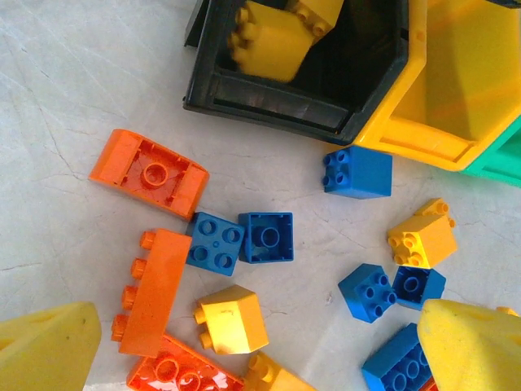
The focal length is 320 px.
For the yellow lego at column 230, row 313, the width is 0.03 m.
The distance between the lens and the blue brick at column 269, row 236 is 0.21 m.
